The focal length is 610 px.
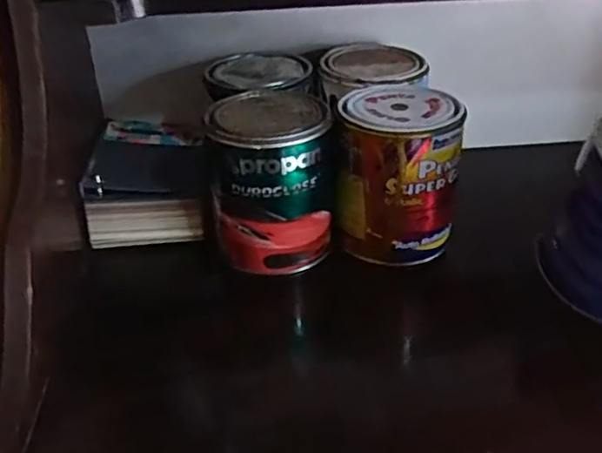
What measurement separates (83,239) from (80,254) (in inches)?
0.59

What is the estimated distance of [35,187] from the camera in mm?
467

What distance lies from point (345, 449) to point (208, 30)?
0.47m

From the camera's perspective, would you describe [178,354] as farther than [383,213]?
Yes

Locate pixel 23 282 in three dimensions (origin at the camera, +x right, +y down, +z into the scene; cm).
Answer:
(-19.2, 3.9, 42.0)

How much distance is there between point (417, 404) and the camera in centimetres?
62.3

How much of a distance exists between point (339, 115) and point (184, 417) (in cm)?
30.8

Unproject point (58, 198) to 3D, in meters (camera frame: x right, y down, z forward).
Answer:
(-0.216, -0.025, 0.543)

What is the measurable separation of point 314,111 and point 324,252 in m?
0.12

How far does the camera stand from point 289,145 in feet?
1.56

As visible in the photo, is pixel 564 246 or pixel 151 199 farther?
pixel 151 199

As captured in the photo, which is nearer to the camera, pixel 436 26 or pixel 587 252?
pixel 587 252

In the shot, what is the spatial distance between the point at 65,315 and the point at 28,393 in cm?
12.1

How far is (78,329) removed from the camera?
20.72 inches

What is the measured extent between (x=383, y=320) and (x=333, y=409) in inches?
4.11

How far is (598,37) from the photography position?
63.2 cm

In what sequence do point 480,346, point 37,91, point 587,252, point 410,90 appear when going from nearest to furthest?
1. point 587,252
2. point 37,91
3. point 410,90
4. point 480,346

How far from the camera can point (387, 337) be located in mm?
638

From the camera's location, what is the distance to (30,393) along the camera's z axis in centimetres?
40.6

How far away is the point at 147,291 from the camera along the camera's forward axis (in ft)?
1.91

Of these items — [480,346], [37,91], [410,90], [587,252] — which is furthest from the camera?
[480,346]

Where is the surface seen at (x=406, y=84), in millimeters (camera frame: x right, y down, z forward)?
(97, -129, 558)

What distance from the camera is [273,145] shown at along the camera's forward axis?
47.1cm
